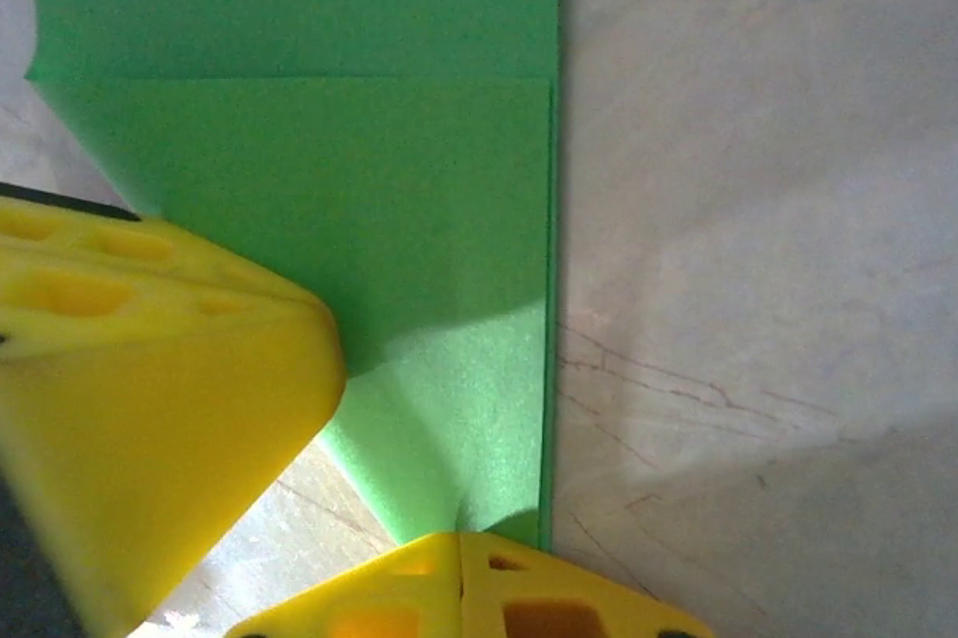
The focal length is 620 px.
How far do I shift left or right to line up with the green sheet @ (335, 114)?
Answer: left by 1.6 centimetres
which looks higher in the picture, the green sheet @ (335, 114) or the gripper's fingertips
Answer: the green sheet @ (335, 114)
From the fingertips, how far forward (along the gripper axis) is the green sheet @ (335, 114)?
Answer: 1.0 centimetres
